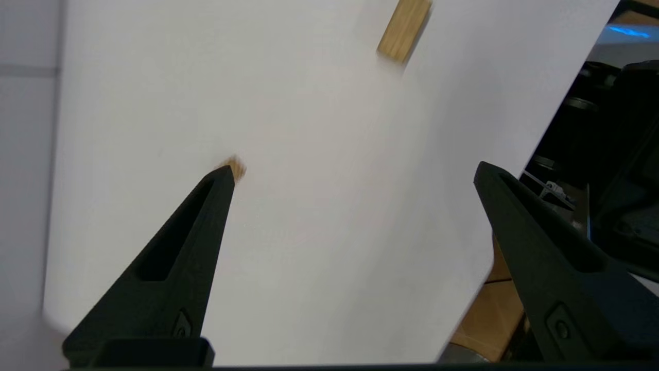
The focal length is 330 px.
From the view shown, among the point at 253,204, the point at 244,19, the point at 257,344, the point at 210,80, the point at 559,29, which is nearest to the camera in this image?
the point at 559,29

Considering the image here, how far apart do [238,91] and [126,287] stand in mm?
353

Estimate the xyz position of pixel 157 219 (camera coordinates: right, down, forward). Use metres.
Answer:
(-0.245, 0.041, 0.459)

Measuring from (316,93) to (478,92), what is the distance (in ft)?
0.572

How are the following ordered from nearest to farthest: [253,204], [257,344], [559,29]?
[559,29] → [253,204] → [257,344]

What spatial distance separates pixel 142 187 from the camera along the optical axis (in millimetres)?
449

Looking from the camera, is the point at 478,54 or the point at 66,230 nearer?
the point at 478,54

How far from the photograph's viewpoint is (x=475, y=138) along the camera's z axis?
0.362 m

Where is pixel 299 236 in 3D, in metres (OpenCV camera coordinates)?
(-0.045, 0.060, 0.431)

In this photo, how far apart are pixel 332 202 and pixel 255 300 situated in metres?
0.189

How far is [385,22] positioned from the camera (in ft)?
1.130

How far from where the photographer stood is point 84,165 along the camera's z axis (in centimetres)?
45.4

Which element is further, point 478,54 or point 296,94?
point 296,94

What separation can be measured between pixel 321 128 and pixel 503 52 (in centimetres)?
20.5

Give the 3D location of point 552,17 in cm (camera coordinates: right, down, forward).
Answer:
(21.2, -16.8, 31.9)

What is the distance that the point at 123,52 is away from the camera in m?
0.399

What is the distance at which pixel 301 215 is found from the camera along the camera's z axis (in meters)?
0.422

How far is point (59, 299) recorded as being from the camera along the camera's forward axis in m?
0.534

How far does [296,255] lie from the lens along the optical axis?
1.444 ft

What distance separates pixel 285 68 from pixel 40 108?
317mm

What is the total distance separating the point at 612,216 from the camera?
1.134 ft

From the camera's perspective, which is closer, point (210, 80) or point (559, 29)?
point (559, 29)

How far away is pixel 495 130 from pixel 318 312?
0.321 metres
